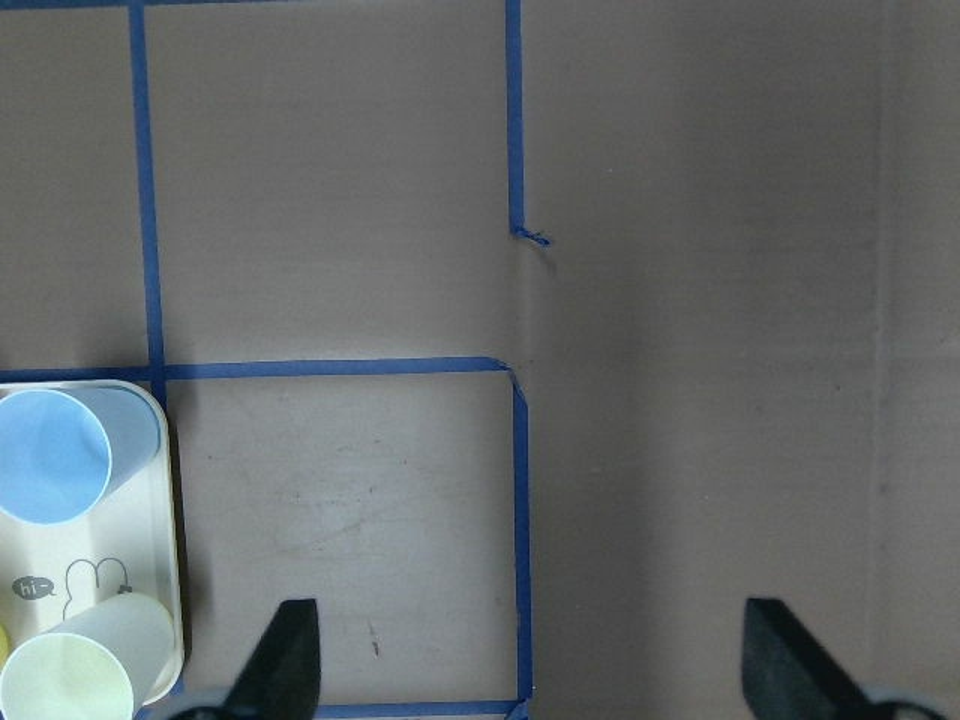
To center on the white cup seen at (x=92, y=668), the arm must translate left.
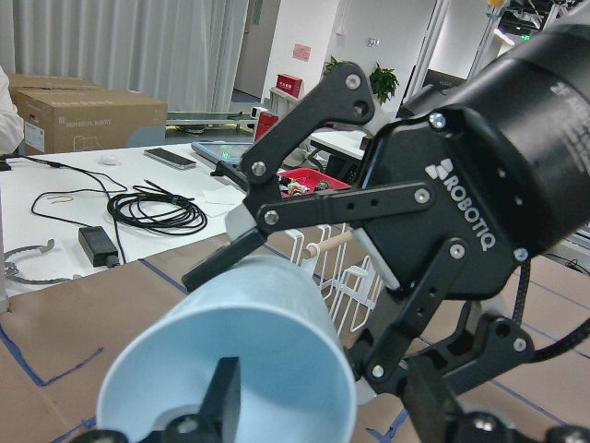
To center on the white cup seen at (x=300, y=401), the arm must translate left.
